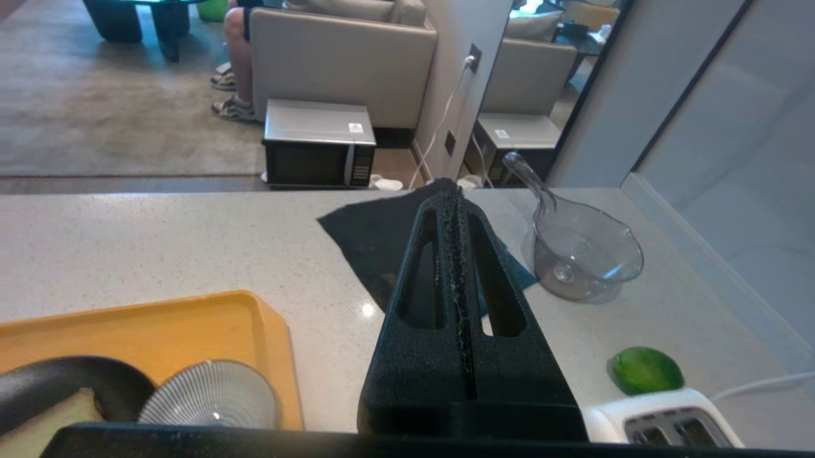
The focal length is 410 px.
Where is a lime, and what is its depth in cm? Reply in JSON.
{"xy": [646, 368], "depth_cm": 51.6}
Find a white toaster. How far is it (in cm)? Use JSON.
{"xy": [662, 423], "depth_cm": 33.9}
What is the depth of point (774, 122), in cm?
63.8
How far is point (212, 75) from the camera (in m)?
2.523
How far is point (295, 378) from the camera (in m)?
0.449
